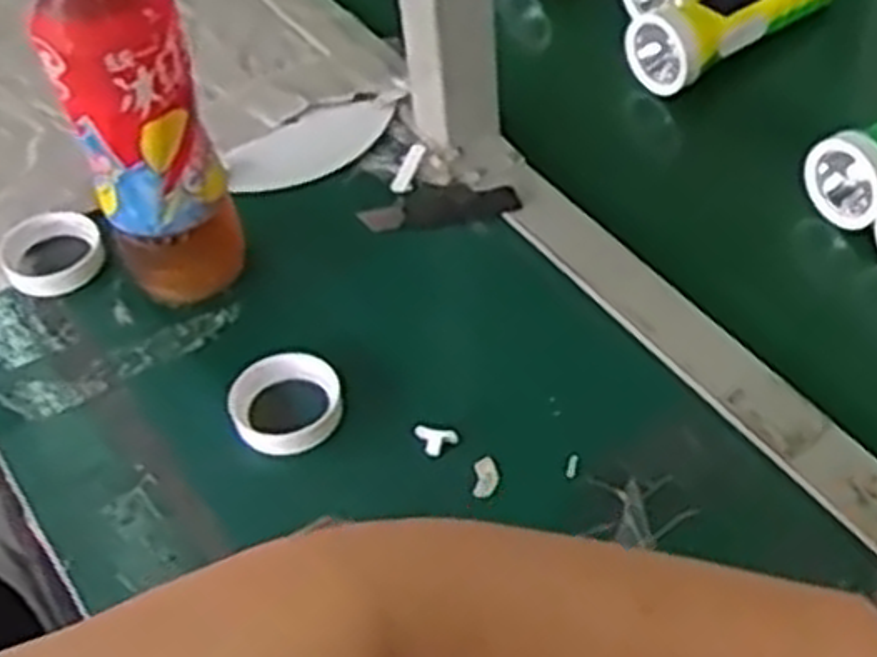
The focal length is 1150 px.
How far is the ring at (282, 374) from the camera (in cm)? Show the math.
Endpoints: (226, 404), (344, 404)
Physical size ≈ 5.9 cm
Size in pixels = 344 - 226 = 118 px
Distance = focal length * physical size / size in pixels = 1150 * 5.9 / 118 = 57.5 cm
